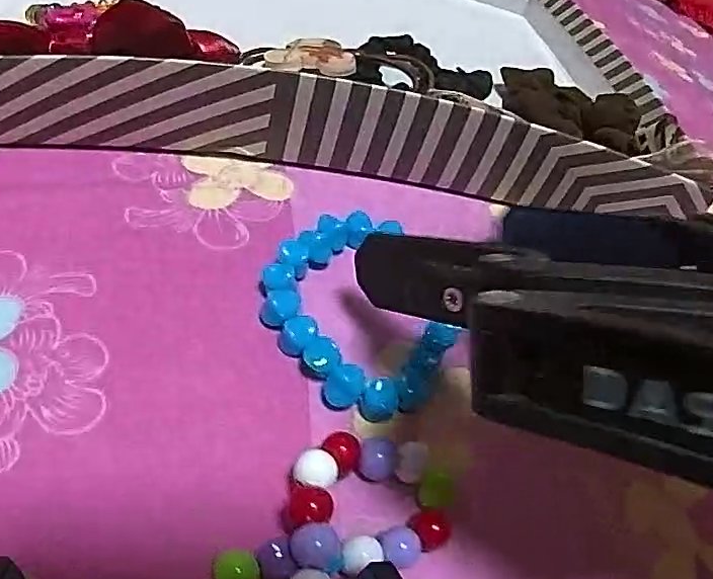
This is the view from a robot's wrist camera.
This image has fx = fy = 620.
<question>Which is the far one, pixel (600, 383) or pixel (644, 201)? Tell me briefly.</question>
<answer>Looks like pixel (644, 201).</answer>
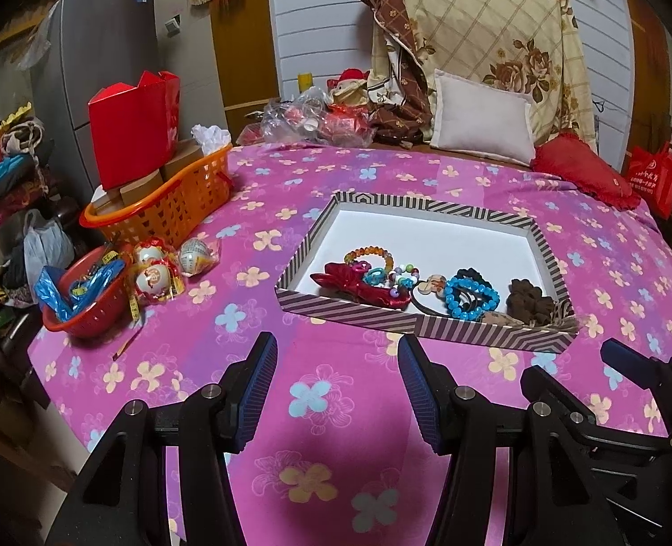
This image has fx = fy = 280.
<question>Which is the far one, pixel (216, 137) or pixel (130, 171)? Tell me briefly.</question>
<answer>Looks like pixel (216, 137).</answer>
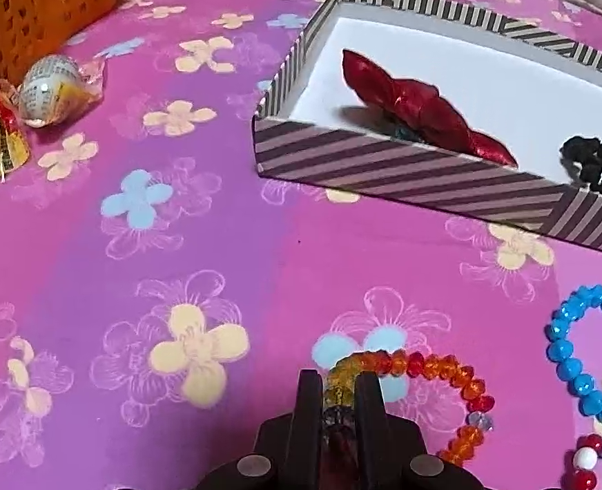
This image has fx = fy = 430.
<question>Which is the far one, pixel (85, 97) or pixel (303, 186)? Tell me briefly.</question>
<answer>Looks like pixel (85, 97).</answer>
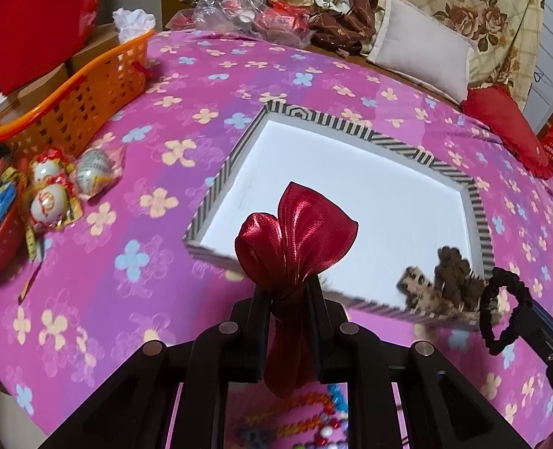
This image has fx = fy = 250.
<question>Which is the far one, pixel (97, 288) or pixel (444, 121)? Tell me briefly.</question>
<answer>Looks like pixel (444, 121).</answer>
